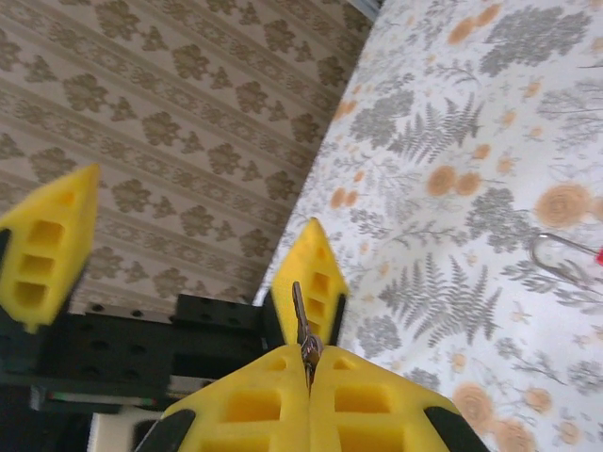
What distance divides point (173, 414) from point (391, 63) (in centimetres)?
69.1

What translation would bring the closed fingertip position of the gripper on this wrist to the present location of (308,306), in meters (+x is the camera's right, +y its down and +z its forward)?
(0.001, 0.003, 0.083)

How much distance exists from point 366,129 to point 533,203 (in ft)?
1.134

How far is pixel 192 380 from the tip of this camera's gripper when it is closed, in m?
0.105

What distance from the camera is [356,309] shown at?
493 millimetres

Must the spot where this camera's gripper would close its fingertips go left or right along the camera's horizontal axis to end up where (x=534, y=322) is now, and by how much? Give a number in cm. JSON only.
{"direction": "right", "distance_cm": 19.0}

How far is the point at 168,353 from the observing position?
17.3 centimetres

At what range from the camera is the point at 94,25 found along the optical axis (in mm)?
630

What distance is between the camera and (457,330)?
359 mm

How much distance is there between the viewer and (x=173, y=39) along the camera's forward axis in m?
0.686

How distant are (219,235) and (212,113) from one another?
0.832 ft

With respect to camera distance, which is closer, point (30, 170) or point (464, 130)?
point (464, 130)

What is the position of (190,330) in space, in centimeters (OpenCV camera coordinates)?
(-6.1, 5.7, 19.7)

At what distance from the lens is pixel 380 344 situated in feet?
1.428

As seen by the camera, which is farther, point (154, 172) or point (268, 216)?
point (268, 216)

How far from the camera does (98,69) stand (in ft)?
2.112

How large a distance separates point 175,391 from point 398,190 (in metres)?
0.410

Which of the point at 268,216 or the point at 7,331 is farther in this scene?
the point at 268,216

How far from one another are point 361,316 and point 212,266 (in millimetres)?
419

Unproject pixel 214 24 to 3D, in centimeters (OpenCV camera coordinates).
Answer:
(-17.5, -39.1, 71.1)

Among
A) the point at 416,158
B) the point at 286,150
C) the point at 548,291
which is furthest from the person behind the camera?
the point at 286,150

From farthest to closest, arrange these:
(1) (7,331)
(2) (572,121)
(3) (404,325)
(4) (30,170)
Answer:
(4) (30,170), (3) (404,325), (2) (572,121), (1) (7,331)

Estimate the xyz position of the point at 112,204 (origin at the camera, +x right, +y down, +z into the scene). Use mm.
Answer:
(-363, -40, 693)

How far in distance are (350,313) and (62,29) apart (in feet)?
2.162

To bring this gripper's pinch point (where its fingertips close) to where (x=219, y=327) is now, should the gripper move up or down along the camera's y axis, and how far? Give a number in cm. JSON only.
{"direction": "down", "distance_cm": 2.1}

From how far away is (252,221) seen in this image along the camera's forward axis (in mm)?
818

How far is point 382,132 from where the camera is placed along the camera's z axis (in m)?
0.596
